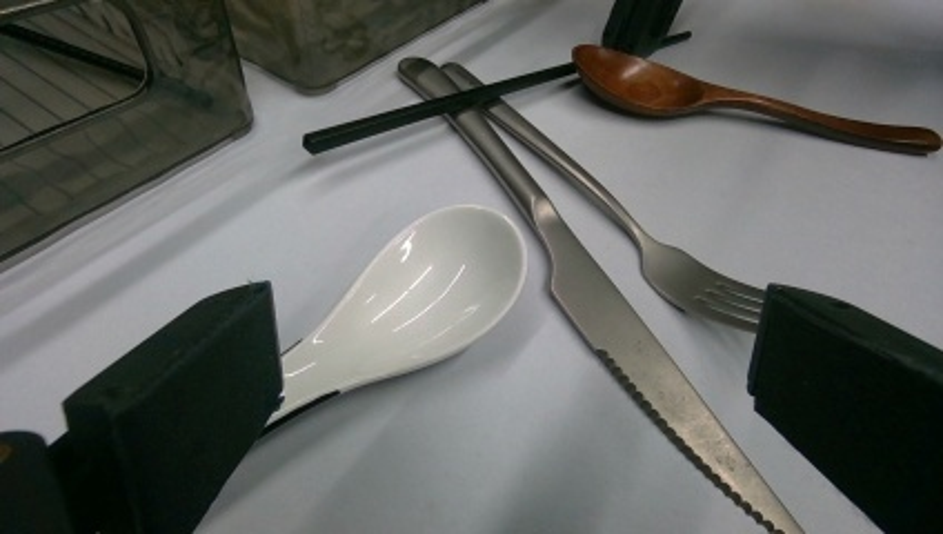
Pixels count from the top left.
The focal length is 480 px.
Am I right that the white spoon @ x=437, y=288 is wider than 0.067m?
Nope.
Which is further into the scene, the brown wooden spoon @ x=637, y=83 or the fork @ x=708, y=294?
The brown wooden spoon.
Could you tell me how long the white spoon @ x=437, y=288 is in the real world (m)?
0.079m.
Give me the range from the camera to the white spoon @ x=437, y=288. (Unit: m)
0.140m.
